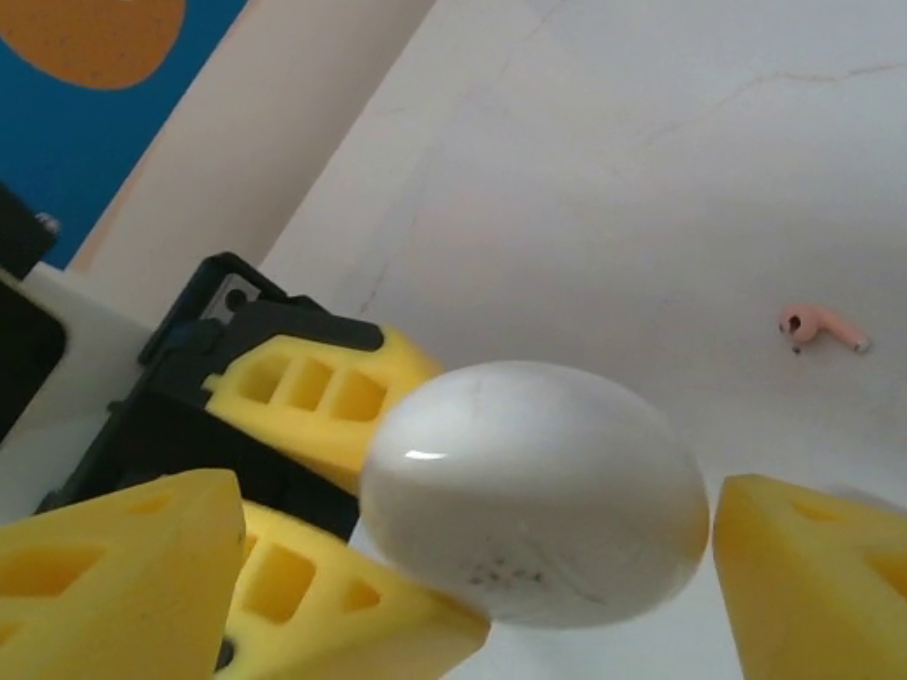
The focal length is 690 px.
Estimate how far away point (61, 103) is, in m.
0.585
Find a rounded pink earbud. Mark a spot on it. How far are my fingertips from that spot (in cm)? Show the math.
Where the fingertips would meet: pixel (479, 507), depth ≈ 9.4 cm
Rounded pink earbud: pixel (799, 321), depth ≈ 25.8 cm
Forward = object depth - fingertip depth = 25.8 - 9.4 = 16.4 cm
Right of the fingertips ≈ 12.5 cm
Down from the fingertips ≈ -1.0 cm
Distance = sqrt(forward^2 + right^2 + down^2) = sqrt(16.4^2 + 12.5^2 + (-1.0)^2) = 20.6 cm
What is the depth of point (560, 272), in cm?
37.9
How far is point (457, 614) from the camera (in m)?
0.099
